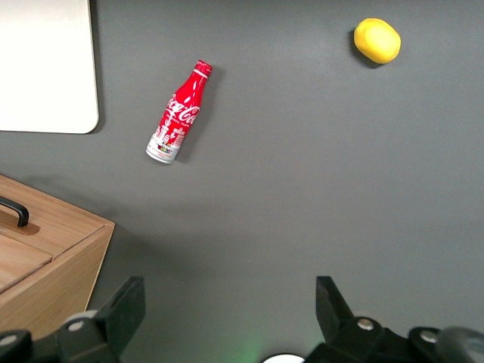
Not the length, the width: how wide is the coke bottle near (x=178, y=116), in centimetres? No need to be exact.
5 centimetres

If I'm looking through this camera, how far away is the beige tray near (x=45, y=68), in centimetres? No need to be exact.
53 centimetres

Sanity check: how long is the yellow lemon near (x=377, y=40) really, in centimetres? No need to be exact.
8 centimetres

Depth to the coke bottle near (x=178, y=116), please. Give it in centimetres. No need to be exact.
49 centimetres

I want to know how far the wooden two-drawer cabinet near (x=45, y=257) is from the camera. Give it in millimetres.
423 millimetres

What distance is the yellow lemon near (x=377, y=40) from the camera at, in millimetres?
460 millimetres

